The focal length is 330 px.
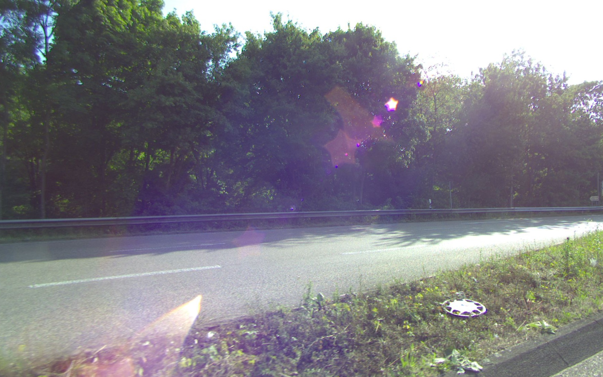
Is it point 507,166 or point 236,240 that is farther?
point 507,166

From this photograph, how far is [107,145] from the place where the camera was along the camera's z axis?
744 inches

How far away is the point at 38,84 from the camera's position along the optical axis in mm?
16323

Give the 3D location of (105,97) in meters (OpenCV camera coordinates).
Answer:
(-8.93, -3.98, 15.51)

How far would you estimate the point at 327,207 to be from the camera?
2090cm

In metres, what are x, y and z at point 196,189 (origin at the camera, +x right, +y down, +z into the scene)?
(-7.16, 0.06, 23.01)

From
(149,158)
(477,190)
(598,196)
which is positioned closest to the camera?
(149,158)

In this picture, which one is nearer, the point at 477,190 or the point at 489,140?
the point at 489,140

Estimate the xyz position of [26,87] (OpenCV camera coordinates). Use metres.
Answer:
(-16.13, -5.69, 20.12)

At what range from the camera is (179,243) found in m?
9.97

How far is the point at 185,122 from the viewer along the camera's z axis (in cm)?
1861

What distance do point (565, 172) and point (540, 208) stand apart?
6216mm

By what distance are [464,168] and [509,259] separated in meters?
24.9

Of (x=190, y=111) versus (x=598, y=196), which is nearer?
(x=190, y=111)

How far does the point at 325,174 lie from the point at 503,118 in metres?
14.9

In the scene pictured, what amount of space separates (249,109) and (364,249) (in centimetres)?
1247

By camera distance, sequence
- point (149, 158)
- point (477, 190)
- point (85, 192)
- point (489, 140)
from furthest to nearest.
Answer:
1. point (477, 190)
2. point (489, 140)
3. point (149, 158)
4. point (85, 192)

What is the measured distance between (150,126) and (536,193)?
1507 inches

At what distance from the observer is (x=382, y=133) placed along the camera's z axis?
25832 millimetres

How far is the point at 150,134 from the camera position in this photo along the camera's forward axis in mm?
15693

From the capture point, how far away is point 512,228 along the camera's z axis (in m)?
13.6

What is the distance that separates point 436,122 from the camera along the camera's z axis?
2711cm

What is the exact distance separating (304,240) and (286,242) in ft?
2.06
